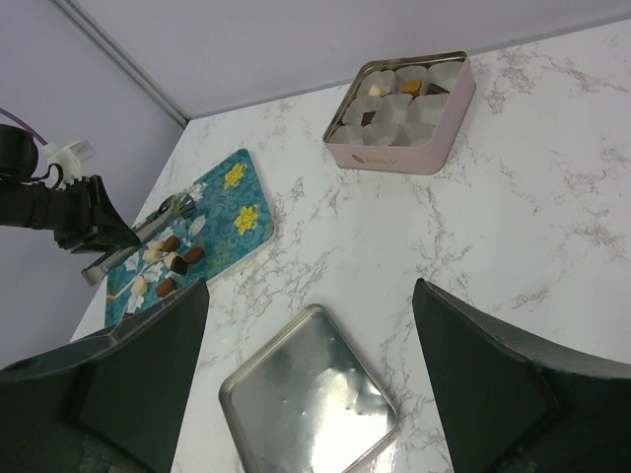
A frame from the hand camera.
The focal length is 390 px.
Depth comparison between point x=483, y=352 and point x=243, y=32: which is farther?
(A) point x=243, y=32
(B) point x=483, y=352
=> A
Please compute the straight-line distance between point x=483, y=352 and point x=54, y=166.
(A) 13.8 cm
(B) 29.1 cm
(C) 61.2 cm
(D) 128.8 cm
=> C
Between point x=542, y=179 and point x=409, y=91, which is at greater depth?
(A) point x=542, y=179
(B) point x=409, y=91
=> B
Depth-wise, point x=613, y=280 or point x=54, y=166: which comes first?
(A) point x=54, y=166
(B) point x=613, y=280
=> B
the depth at point x=315, y=200?
(A) 61.9 cm
(B) 42.3 cm
(C) 90.7 cm
=> A
